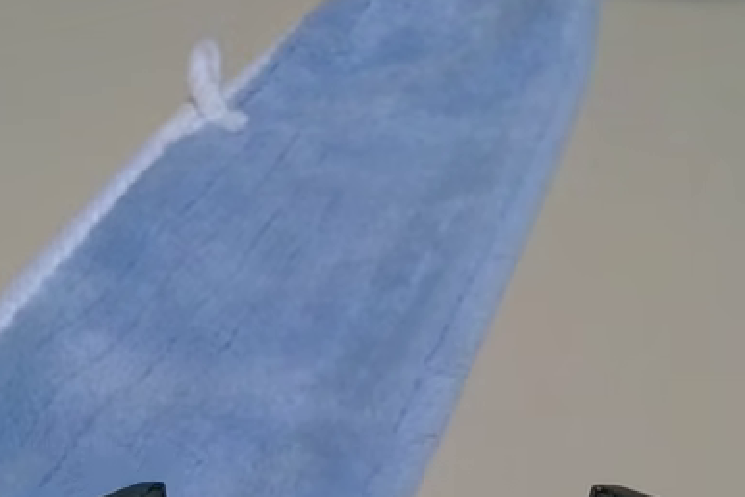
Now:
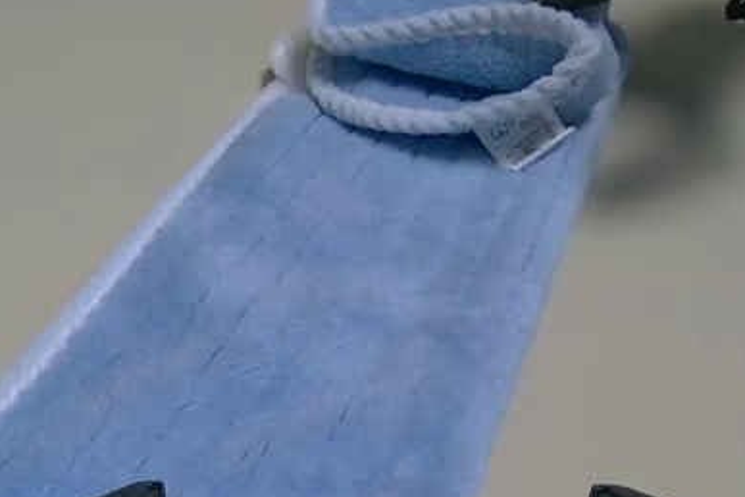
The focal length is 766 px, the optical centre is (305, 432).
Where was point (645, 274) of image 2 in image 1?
[611, 327]
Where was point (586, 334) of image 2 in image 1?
[538, 401]
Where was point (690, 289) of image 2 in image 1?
[661, 345]
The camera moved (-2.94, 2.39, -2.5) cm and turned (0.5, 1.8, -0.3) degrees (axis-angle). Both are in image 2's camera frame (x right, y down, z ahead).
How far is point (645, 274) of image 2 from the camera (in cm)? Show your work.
In image 1: (611, 327)
Lens distortion: small
With the camera's turn undone = (611, 327) rotated by (-0.5, -1.8, 0.3) degrees = (584, 337)
Disparity in y = 337 − 274 = 63 px
Pixels from centre = 337 − 432 = -95 px
Depth = (focal length × move down − pixels from centre × move ahead) ÷ disparity = (766 × 2.39 − (-95) × (-2.5)) ÷ 63 = (1830.74 − 237.5) ÷ 63 = 1593.24 ÷ 63 = 25.3 cm
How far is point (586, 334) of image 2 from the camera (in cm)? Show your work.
In image 1: (538, 401)
Lens distortion: small
With the camera's turn undone = (538, 401) rotated by (-0.5, -1.8, 0.3) degrees = (512, 409)
Disparity in y = 409 − 334 = 75 px
Pixels from centre = 409 − 432 = -23 px
Depth = (focal length × move down − pixels from centre × move ahead) ÷ disparity = (766 × 2.39 − (-23) × (-2.5)) ÷ 75 = (1830.74 − 57.5) ÷ 75 = 1773.24 ÷ 75 = 23.6 cm
